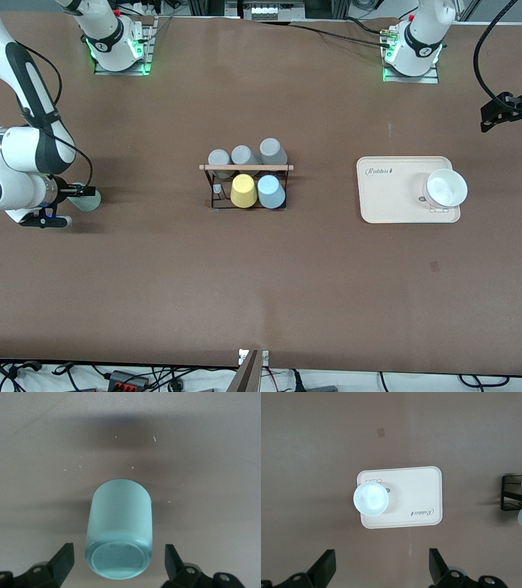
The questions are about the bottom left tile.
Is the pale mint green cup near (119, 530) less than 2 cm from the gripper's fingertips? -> no
